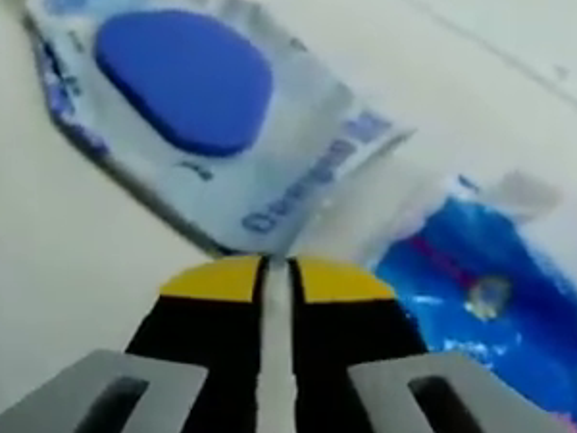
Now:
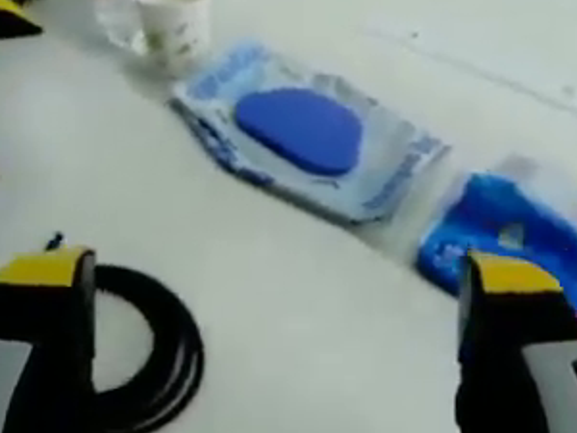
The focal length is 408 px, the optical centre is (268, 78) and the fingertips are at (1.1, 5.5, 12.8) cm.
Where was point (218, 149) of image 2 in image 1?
[54, 90]
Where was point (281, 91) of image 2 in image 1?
[170, 14]
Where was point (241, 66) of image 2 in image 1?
out of view
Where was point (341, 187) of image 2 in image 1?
[215, 180]
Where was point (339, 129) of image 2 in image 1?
[237, 82]
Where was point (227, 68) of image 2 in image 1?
out of view
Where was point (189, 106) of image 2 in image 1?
[39, 23]
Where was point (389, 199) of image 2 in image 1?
[289, 216]
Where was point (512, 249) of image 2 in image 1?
[484, 316]
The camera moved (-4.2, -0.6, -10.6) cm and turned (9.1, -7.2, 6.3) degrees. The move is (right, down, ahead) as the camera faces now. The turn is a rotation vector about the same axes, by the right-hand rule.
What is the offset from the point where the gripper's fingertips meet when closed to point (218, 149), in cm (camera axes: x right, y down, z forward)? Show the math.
In image 1: (54, 90)
Lens distortion: too large to triangulate
Estimated depth ≈ 29.4 cm
Right of the camera = (x − centre x) × depth / focal length = (218 − 268) × 29.4 / 408 = -3.6 cm
Down from the camera = (y − centre y) × depth / focal length = (149 − 78) × 29.4 / 408 = 5.1 cm
Offset = (right, down, depth) − fingertips = (-3.6, 5.1, 29.4) − (1.1, 5.5, 12.8) = (-4.7, -0.4, 16.6) cm
If I closed now, would that point be between the fingertips? no
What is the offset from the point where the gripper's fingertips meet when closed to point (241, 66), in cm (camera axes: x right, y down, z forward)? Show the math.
In image 1: out of view, so can't triangulate
Estimated depth ≈ 37.0 cm
Right of the camera = (x − centre x) × depth / focal length = (241 − 268) × 37.0 / 408 = -2.4 cm
Down from the camera = (y − centre y) × depth / focal length = (66 − 78) × 37.0 / 408 = -1.1 cm
Offset = (right, down, depth) − fingertips = (-2.4, -1.1, 37.0) − (1.1, 5.5, 12.8) = (-3.5, -6.6, 24.2) cm
If I closed now, would that point be between the fingertips? no
